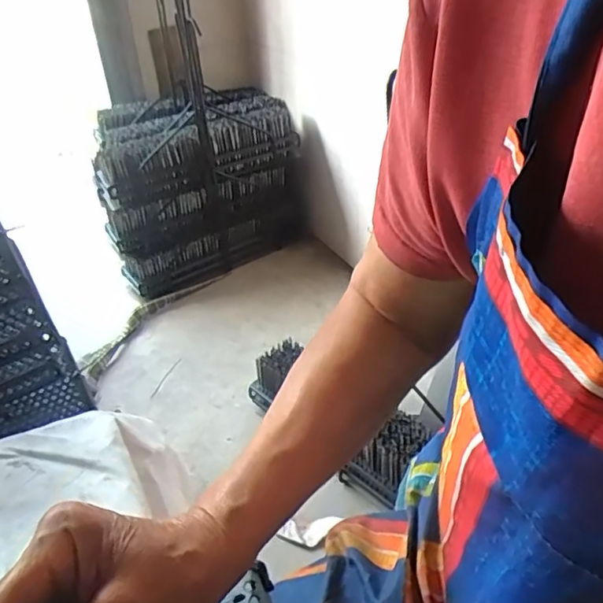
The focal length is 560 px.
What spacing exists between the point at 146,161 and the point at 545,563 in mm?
1605

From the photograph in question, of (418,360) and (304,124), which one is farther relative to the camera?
(304,124)

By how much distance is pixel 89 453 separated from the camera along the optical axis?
56.0 centimetres

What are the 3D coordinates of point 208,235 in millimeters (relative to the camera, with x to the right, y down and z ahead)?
(-304, -214, 1821)

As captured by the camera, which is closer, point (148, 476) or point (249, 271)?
point (148, 476)

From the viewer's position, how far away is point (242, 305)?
172.5 cm

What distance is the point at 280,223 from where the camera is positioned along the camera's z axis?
1.94 meters

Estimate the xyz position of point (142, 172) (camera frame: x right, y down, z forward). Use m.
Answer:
(-0.461, -0.372, 1.618)

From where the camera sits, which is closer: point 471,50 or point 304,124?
point 471,50

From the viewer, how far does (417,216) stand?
0.30 m

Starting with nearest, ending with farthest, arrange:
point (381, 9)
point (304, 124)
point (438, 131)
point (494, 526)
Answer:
point (494, 526) → point (438, 131) → point (381, 9) → point (304, 124)

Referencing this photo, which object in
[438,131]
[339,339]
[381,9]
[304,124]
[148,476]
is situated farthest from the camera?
[304,124]

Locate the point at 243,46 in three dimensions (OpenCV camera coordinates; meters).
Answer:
(-0.223, -0.980, 2.152)

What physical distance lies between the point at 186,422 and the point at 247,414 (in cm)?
14.8

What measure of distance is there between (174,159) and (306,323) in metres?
0.63

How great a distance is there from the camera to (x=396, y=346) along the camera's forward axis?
1.232 feet

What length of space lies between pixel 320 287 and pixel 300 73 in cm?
68.3

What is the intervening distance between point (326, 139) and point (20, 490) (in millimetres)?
1456

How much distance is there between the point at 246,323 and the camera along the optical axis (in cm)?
167.7

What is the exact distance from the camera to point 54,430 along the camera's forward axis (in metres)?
0.59

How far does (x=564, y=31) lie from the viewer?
183 millimetres

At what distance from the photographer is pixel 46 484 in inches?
20.93

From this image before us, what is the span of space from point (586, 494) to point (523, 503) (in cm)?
2.5
